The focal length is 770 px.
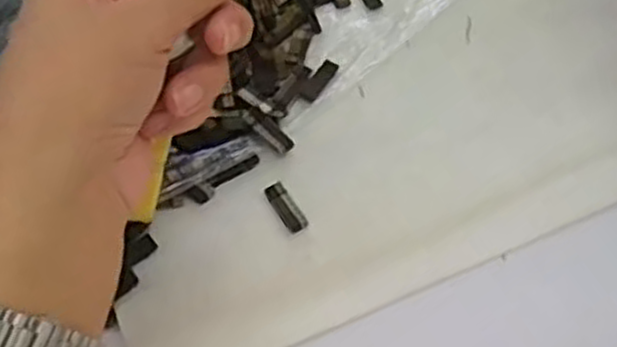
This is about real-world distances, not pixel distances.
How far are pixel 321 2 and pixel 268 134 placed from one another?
100 millimetres

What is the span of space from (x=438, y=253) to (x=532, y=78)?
0.117 m

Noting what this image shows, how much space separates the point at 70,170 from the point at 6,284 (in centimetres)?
4.2

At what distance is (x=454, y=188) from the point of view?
14.62 inches

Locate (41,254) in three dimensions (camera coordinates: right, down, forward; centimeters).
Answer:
(-8.8, 2.7, 27.3)

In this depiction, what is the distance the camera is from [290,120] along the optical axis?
15.98 inches

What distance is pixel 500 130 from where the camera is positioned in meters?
0.389

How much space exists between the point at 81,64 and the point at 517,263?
0.678ft

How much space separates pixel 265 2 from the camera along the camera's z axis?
0.441 m

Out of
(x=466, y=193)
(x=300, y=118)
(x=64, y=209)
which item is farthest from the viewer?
(x=300, y=118)

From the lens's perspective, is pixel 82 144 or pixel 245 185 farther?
pixel 245 185

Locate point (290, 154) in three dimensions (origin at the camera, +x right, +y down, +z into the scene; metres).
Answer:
(-0.008, -0.010, 0.395)

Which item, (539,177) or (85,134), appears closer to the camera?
(85,134)

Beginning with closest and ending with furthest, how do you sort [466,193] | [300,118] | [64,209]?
[64,209] → [466,193] → [300,118]

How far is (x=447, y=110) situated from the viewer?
39.7 centimetres

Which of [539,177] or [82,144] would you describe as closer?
[82,144]

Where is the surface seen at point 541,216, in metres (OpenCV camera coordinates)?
(0.113, 0.021, 0.364)

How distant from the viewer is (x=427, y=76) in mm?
412

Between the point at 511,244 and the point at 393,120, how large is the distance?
0.091 metres

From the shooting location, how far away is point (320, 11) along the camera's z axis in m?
0.449

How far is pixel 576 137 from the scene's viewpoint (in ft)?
1.264

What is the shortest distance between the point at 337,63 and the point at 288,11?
44 millimetres

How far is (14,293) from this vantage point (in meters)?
0.270
